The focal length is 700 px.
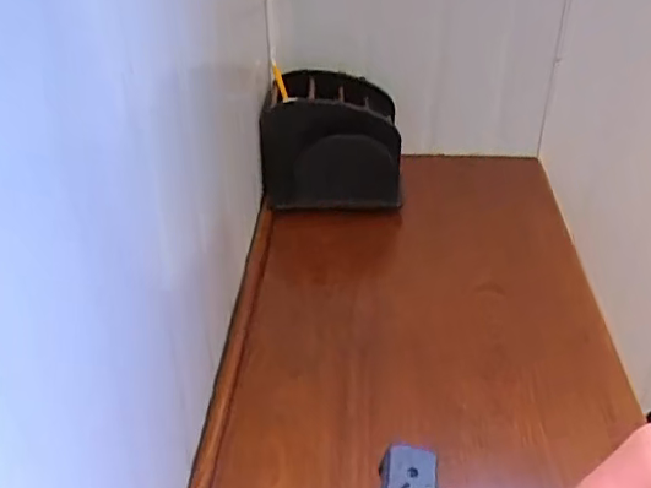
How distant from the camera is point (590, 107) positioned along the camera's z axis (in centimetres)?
98.8

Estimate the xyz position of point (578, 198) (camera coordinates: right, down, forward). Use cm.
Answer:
(37.9, -6.9, 103.4)

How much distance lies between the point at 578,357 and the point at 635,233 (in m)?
0.458

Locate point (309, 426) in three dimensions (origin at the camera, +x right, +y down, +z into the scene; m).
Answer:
(-0.014, 0.163, 0.624)

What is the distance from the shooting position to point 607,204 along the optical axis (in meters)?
1.043

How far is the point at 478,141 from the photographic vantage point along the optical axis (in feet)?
3.337

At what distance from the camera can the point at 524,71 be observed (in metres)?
0.976

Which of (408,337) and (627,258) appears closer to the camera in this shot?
(408,337)

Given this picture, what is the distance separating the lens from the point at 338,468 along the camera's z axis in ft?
1.967

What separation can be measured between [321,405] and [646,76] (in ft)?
2.307

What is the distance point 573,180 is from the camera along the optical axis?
3.348 feet

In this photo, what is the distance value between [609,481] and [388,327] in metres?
0.398

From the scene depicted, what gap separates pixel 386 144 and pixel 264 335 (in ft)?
0.996

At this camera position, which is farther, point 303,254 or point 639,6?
point 639,6

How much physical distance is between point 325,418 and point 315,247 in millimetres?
254

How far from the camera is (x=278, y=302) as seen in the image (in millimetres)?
736

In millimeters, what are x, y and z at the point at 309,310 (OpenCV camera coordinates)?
(-17, 70, 734)

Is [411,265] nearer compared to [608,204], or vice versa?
[411,265]

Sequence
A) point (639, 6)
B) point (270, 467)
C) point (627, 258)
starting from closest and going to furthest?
point (270, 467) → point (639, 6) → point (627, 258)

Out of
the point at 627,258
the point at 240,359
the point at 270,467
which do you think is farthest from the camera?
the point at 627,258

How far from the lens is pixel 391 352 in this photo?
70.8 centimetres

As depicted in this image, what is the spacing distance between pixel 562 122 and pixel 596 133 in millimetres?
64

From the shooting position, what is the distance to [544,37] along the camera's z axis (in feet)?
3.130
